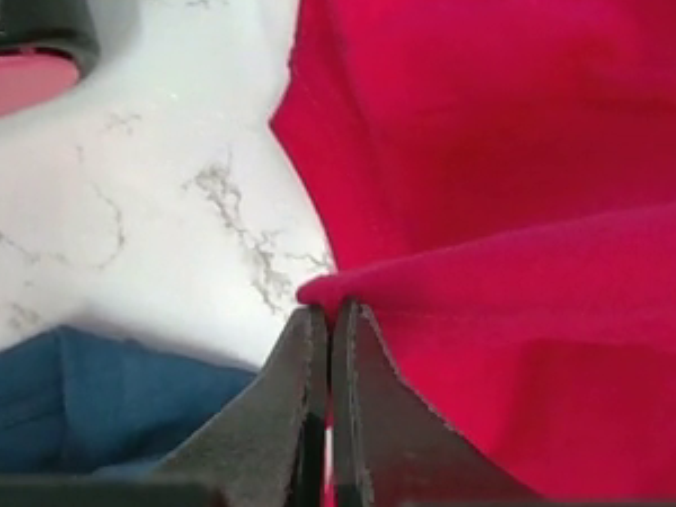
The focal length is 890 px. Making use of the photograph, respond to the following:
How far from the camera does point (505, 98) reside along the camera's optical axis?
0.889 ft

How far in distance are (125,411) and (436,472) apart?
22.8 centimetres

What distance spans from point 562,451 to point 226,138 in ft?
0.487

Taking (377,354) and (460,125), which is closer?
(377,354)

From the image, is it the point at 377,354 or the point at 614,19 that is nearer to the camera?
the point at 377,354

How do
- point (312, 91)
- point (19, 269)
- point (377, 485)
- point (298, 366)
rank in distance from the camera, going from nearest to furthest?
point (377, 485), point (298, 366), point (312, 91), point (19, 269)

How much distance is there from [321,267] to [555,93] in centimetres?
9.3

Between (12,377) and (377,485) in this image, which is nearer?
(377,485)

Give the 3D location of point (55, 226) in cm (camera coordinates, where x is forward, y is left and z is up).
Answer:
(31.2, 10.0, 1.0)

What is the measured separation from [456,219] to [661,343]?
71mm

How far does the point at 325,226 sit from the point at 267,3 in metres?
0.079

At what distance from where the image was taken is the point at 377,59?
0.904 ft

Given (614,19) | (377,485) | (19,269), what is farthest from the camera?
(19,269)

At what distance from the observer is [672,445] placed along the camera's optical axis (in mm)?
267

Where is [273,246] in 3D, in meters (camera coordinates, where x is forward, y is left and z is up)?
(0.297, 0.021, 0.002)

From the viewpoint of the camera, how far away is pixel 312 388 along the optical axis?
10.6 centimetres

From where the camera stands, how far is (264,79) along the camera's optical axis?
0.976 feet

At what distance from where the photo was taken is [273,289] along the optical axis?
0.297 m

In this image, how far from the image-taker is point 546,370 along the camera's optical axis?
27.2 centimetres

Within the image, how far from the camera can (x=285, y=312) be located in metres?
0.296

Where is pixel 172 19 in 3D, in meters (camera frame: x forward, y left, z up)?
(0.304, 0.058, 0.082)

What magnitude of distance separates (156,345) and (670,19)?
0.196 meters

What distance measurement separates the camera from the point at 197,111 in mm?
302
